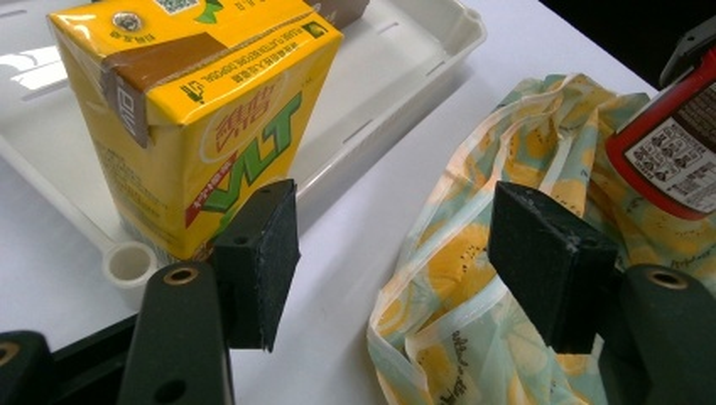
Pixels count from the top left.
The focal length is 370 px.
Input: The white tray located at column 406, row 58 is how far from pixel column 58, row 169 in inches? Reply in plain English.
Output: They're about 9.8 in apart.
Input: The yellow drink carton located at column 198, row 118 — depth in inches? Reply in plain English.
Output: Around 3.3 in.
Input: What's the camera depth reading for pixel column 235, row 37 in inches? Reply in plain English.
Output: The camera is 3.9 in from pixel column 235, row 37.
